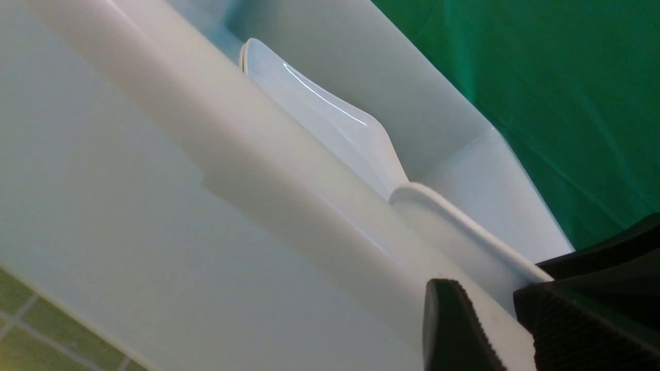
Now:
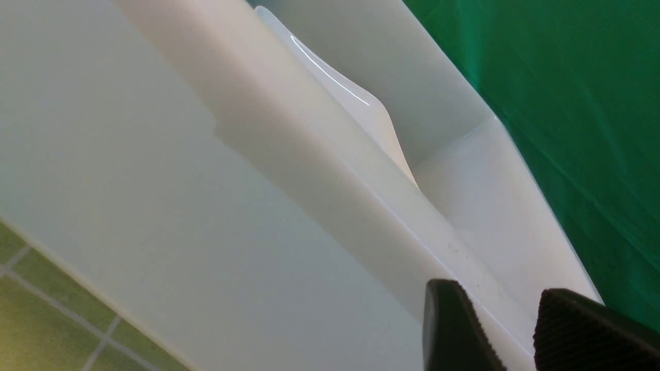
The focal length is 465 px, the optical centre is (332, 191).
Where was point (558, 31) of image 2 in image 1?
[548, 39]
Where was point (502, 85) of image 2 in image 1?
[497, 95]
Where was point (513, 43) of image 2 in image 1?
[505, 54]
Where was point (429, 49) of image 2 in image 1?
[421, 65]
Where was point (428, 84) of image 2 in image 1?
[423, 100]
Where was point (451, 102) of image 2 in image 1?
[448, 116]
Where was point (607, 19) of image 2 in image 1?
[595, 23]
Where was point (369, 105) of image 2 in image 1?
[366, 125]
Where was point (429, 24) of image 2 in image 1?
[420, 41]
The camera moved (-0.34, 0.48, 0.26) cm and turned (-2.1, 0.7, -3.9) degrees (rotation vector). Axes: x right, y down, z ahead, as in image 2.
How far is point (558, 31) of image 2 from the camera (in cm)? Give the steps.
Match in image 1: (548, 39)
Lens distortion: small
Corrected for the turn = (548, 39) rotated by (2.1, -0.7, 3.9) degrees = (554, 36)
Shift in y = 36 - 31 = 5 px, too small to triangulate
Depth ≈ 57.5 cm
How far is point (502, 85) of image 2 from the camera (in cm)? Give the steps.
Match in image 1: (497, 95)
Lens distortion: small
Corrected for the turn = (497, 95) rotated by (2.1, -0.7, 3.9) degrees = (499, 89)
Shift in y = 89 - 85 = 4 px, too small to triangulate
Depth ≈ 61.1 cm
